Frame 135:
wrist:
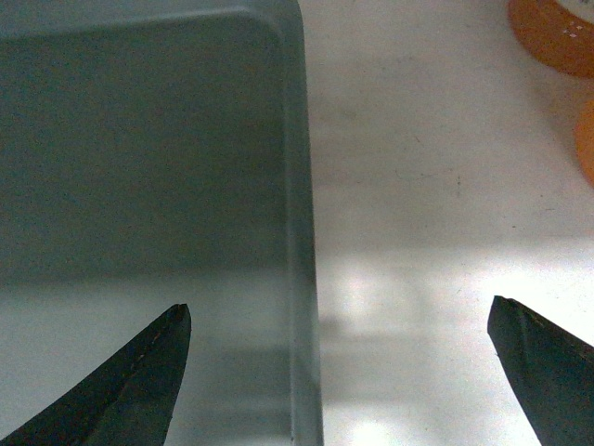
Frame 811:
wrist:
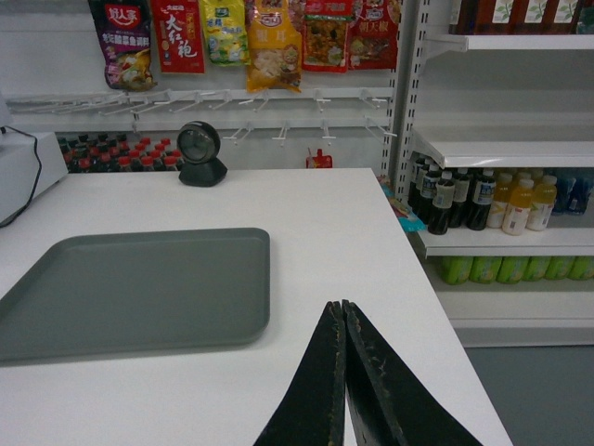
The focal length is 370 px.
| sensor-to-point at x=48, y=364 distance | 0.40 metres |
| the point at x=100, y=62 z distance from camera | 1.16 metres |
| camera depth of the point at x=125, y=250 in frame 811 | 0.59 metres |
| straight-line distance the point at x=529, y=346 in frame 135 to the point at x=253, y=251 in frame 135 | 0.09 metres |
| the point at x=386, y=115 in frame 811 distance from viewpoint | 1.28 metres |
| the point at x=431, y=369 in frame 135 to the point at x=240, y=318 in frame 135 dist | 0.07 metres |
